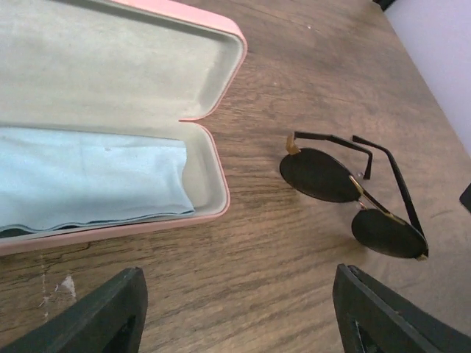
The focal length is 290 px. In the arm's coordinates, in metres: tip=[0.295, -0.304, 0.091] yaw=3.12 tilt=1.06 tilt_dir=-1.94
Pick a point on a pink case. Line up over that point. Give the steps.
Pink case: pixel (143, 40)
Spot straight below the gripper: (164, 307)
Gap right in the picture ≈ -0.046 m
Gap up in the picture ≈ 0.119 m
Picture right, in the arm's axes = (cos(yaw), sin(yaw)) = (cos(3.12), sin(3.12)) = (-1.000, 0.022)
Picture up, in the arm's axes = (-sin(yaw), cos(yaw)) = (-0.022, -1.000)
Move = gap right × picture right + gap up × picture up = -0.046 × (-1.000, 0.022) + 0.119 × (-0.022, -1.000) = (0.043, -0.120) m
Goal = tip + move = (0.295, -0.304) + (0.043, -0.120) = (0.338, -0.424) m
Length of the move = √(0.043² + (-0.120)²) = 0.127 m
Lined up before moving (within 0.02 m)? 0.127 ≥ 0.02, so no
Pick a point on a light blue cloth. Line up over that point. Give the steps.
Light blue cloth: pixel (64, 178)
Spot straight below the gripper: (164, 307)
Gap right in the picture ≈ -0.063 m
Gap up in the picture ≈ 0.058 m
Picture right, in the arm's axes = (cos(yaw), sin(yaw)) = (cos(3.12), sin(3.12)) = (-1.000, 0.022)
Picture up, in the arm's axes = (-sin(yaw), cos(yaw)) = (-0.022, -1.000)
Move = gap right × picture right + gap up × picture up = -0.063 × (-1.000, 0.022) + 0.058 × (-0.022, -1.000) = (0.062, -0.059) m
Goal = tip + move = (0.295, -0.304) + (0.062, -0.059) = (0.357, -0.363) m
Length of the move = √(0.062² + (-0.059)²) = 0.086 m
Lined up before moving (within 0.02 m)? 0.086 ≥ 0.02, so no
